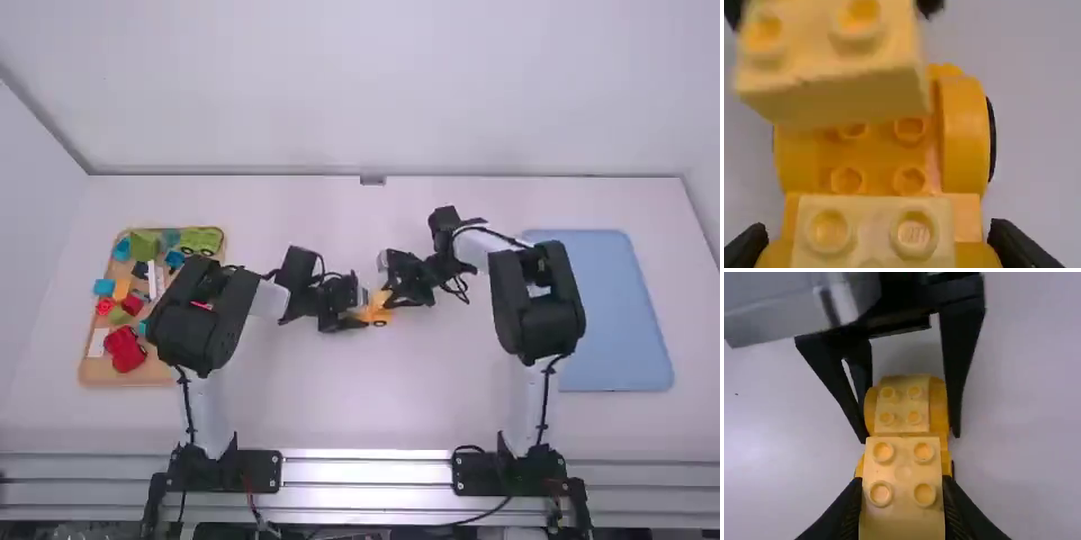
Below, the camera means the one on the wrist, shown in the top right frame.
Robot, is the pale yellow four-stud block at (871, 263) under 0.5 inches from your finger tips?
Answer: no
